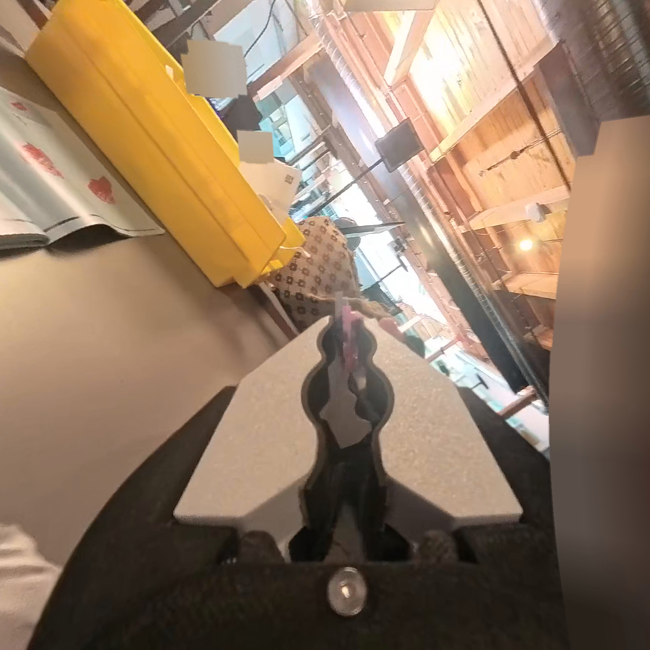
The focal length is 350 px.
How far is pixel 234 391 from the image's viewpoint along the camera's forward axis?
95 millimetres

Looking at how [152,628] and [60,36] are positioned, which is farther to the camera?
[60,36]

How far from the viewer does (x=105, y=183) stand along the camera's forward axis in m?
0.338

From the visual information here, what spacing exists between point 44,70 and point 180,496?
46.8cm

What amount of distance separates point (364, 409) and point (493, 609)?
155mm

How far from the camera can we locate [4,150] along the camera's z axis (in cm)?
20.4

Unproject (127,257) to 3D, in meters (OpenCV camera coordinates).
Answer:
(-0.144, -0.048, 0.277)

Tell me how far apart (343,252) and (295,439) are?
0.625 metres

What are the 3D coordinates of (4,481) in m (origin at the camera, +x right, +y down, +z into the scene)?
(-0.094, 0.047, 0.108)

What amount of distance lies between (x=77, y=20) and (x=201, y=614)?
18.96 inches

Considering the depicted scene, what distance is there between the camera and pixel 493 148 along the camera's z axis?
4.586 metres

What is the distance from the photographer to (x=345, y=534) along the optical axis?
0.218 m

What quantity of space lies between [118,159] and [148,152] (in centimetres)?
3.3

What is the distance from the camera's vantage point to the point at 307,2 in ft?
17.014

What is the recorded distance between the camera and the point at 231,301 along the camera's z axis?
431mm

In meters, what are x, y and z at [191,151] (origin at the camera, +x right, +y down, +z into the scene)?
(-0.128, -0.169, 0.373)

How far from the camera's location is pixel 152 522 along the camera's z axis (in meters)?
0.063

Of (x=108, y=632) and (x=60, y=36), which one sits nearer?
(x=108, y=632)

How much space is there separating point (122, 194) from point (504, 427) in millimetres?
389

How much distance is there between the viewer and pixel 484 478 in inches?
2.59
